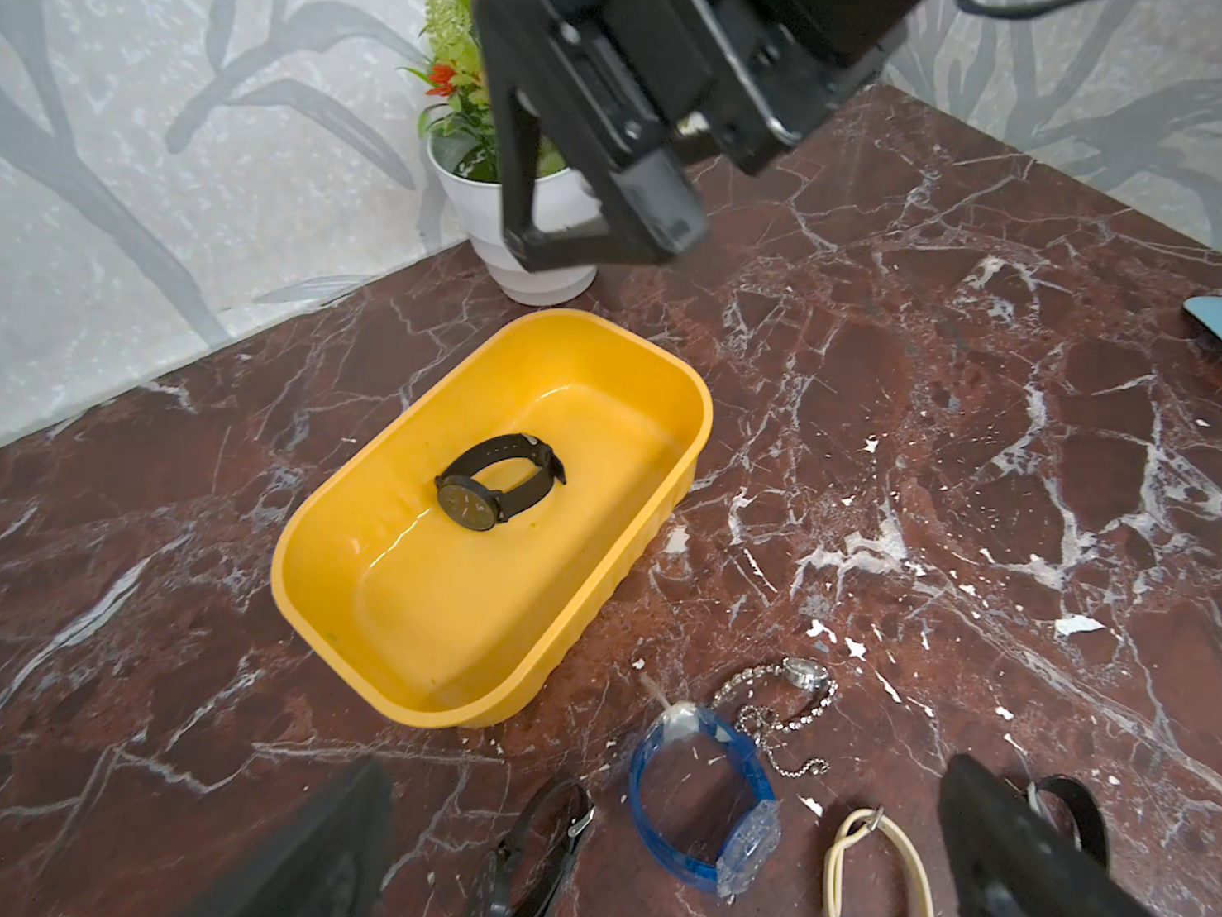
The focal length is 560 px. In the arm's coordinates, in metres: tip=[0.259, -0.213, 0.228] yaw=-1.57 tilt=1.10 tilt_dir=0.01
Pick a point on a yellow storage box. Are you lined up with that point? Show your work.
Yellow storage box: at (463, 614)
Going straight down, the gripper lands at: (678, 858)
Offset right in the image ≈ -0.129 m
Offset up in the image ≈ 0.118 m
Image right, in the arm's axes = (cos(yaw), sin(yaw)) = (cos(-1.57), sin(-1.57)) = (0.001, -1.000)
Image up, in the arm's axes = (-sin(yaw), cos(yaw)) = (1.000, 0.001)
Move = offset right × image right + offset up × image up = -0.129 × (0.001, -1.000) + 0.118 × (1.000, 0.001) = (0.118, 0.129) m
Goal = tip + move = (0.259, -0.213) + (0.118, 0.129) = (0.377, -0.084) m
Distance to move = √(0.118² + 0.129²) = 0.175 m
Lined up (within 0.02 m)? 0.175 ≥ 0.02, so no
